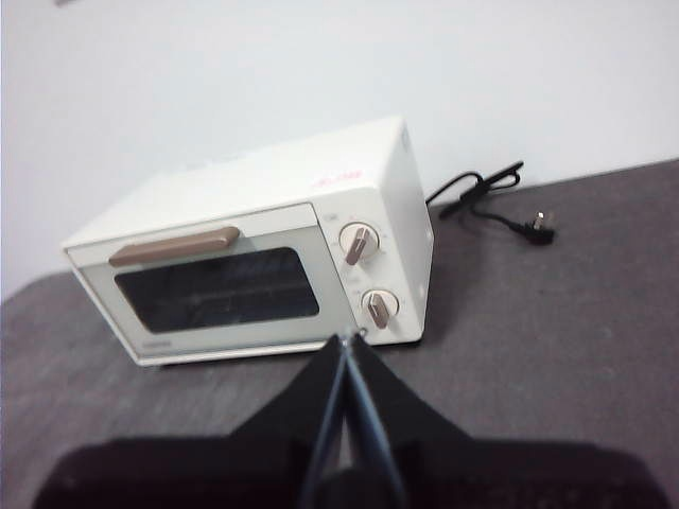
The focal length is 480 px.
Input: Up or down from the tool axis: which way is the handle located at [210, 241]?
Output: down
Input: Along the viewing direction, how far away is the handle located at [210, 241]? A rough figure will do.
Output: approximately 44 cm
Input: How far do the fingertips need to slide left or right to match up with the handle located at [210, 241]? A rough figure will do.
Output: left: 12 cm
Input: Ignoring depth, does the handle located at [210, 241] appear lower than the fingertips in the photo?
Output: no
